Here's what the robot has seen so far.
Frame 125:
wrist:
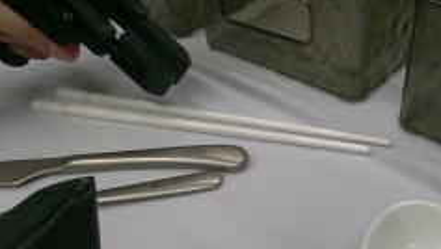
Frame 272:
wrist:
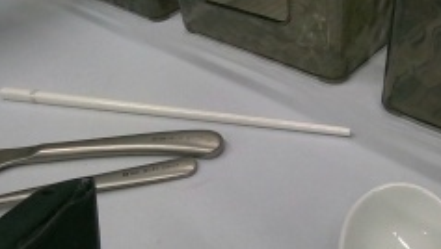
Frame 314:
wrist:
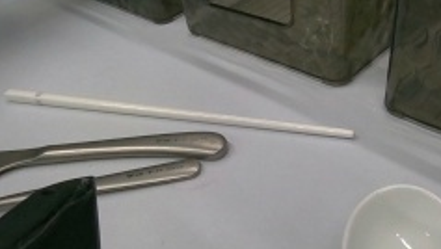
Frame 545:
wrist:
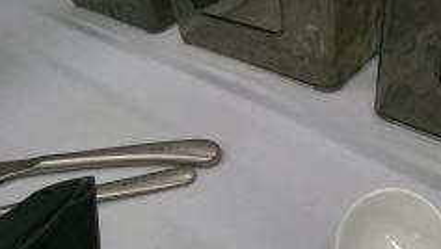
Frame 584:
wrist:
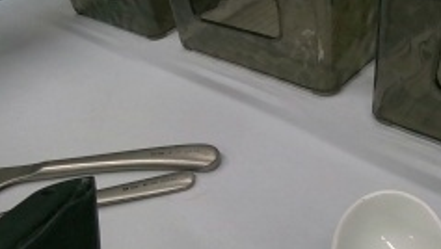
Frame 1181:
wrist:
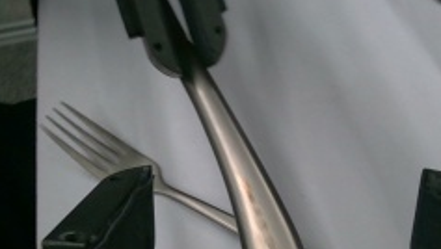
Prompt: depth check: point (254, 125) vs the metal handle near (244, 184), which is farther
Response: Point (254, 125)

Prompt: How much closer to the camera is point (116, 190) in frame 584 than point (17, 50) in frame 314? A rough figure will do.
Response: 0.15 metres

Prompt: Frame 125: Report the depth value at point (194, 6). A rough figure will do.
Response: 0.36 metres

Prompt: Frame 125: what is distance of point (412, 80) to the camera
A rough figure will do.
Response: 0.21 metres

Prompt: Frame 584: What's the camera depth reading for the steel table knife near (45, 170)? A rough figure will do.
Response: 0.24 metres

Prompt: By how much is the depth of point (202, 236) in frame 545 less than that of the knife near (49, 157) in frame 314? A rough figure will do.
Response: 0.05 metres

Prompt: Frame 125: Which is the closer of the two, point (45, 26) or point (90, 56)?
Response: Point (45, 26)

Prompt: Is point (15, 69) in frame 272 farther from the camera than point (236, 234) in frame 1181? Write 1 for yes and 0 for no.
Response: 1

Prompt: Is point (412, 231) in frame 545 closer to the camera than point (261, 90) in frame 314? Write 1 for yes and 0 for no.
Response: 1

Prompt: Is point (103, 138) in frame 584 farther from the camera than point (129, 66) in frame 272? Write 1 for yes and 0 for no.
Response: 0

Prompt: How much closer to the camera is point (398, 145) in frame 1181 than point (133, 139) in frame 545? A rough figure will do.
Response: 0.04 metres

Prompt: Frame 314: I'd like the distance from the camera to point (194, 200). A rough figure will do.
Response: 0.20 metres

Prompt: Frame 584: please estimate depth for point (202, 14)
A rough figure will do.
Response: 0.30 metres

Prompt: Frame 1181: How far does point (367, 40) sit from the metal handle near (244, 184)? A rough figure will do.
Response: 0.16 metres

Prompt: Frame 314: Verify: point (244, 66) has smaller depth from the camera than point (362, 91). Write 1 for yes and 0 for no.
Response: 0

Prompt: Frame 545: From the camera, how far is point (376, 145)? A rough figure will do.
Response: 0.21 metres

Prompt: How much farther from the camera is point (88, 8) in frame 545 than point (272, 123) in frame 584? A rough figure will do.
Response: 0.19 metres

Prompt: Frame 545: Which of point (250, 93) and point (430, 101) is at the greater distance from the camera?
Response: Point (250, 93)

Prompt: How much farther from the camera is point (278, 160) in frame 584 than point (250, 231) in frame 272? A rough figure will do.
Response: 0.04 metres

